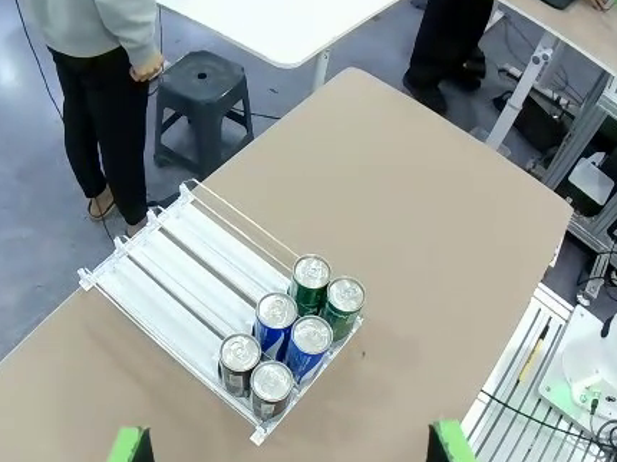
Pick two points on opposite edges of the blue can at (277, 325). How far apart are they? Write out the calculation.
Real size ~ 4.5 cm
Edges: (256, 319), (290, 330)
Size in the image = sqrt((290 - 256)**2 + (330 - 319)**2) = 36 px
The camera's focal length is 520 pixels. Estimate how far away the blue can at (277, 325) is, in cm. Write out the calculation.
Distance = focal length * real size / size in the image = 520 * 4.5 / 36 = 65.0 cm
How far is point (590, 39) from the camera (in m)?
1.44
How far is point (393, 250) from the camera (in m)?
0.88
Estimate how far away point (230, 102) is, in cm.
174.5
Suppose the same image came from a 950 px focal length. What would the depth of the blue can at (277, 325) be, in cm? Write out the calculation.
Distance = focal length * real size / size in the image = 950 * 4.5 / 36 = 118.8 cm
